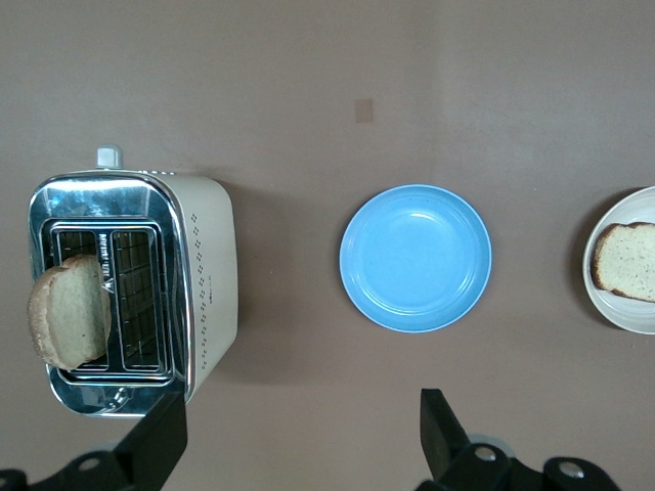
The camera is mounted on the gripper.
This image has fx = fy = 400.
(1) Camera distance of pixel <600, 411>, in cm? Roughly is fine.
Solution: About 57 cm
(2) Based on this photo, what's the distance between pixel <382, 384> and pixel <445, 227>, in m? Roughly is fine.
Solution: About 0.24 m
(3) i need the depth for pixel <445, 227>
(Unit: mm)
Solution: About 524 mm
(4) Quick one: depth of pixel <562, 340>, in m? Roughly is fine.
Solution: About 0.55 m
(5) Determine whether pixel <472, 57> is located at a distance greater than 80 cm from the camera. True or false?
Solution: False
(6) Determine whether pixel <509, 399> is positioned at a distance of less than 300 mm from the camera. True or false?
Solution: False
